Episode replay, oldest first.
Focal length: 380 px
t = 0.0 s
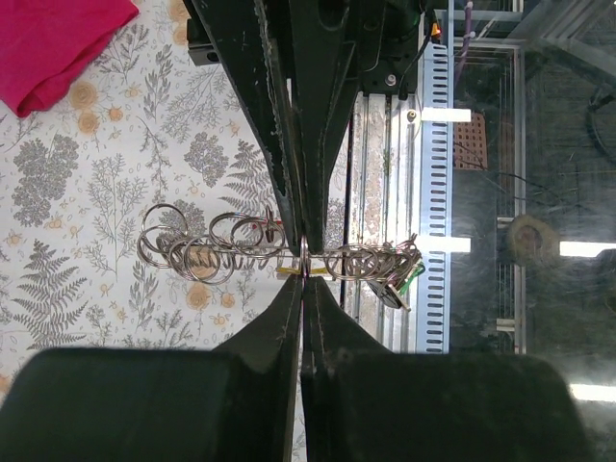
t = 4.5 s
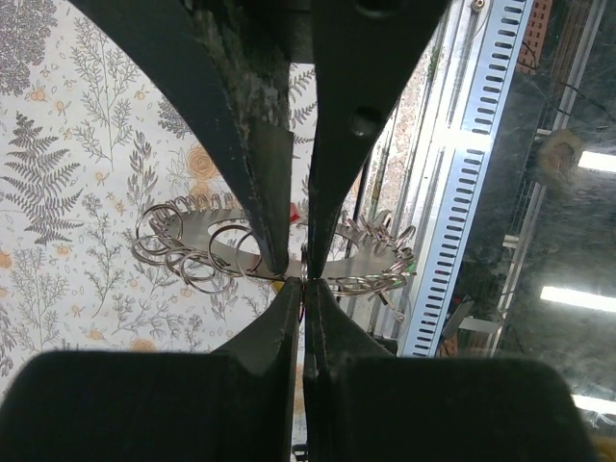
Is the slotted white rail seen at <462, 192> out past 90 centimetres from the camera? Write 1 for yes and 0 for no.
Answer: 0
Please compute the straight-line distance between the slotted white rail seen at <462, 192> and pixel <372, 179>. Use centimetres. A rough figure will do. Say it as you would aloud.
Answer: Ten centimetres
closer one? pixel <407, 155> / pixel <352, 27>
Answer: Pixel <352, 27>
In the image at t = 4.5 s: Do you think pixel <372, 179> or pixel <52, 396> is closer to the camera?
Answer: Pixel <52, 396>
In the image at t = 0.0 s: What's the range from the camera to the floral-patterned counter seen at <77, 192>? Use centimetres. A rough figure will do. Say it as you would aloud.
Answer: Forty-nine centimetres
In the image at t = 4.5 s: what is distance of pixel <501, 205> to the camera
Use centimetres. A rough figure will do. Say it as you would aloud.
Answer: Forty-two centimetres
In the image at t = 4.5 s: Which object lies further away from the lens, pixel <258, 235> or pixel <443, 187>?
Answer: Pixel <443, 187>
